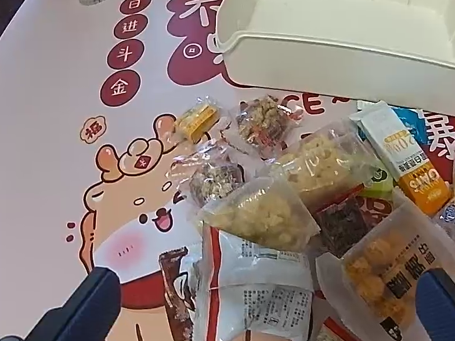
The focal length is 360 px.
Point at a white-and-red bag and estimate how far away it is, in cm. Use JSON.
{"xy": [252, 286], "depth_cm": 23.5}
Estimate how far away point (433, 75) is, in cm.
33.1
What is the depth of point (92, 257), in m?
0.31
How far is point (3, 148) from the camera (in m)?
0.39
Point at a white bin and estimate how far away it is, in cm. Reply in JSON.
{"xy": [310, 17], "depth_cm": 48.0}
